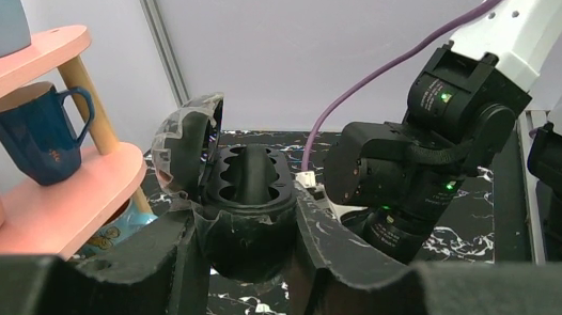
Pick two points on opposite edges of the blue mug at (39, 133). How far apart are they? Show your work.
True size ≈ 11.2 cm
Opposite edges: (8, 154), (91, 99)
Apparent size = √((91 - 8)² + (154 - 99)²) = 100 px
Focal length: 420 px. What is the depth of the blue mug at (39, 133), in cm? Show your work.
Depth = focal length × true size / apparent size = 420 × 11.2 / 100 = 47.0 cm
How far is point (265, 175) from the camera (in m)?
0.119
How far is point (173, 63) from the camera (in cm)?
100.9
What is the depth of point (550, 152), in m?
0.439
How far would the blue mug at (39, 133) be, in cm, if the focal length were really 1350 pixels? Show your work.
Depth = focal length × true size / apparent size = 1350 × 11.2 / 100 = 151.2 cm
